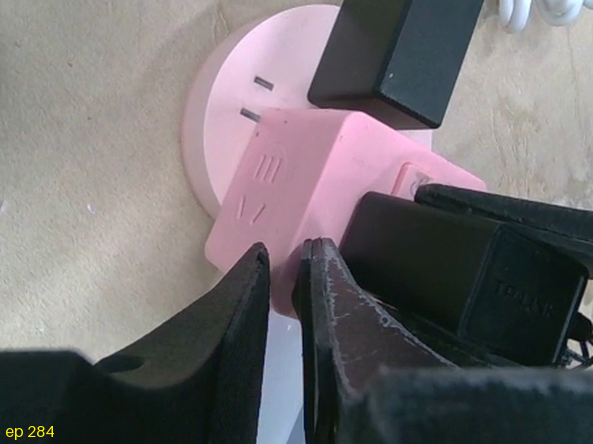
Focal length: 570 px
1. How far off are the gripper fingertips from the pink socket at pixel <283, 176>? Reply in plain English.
Close to 2.4 centimetres.
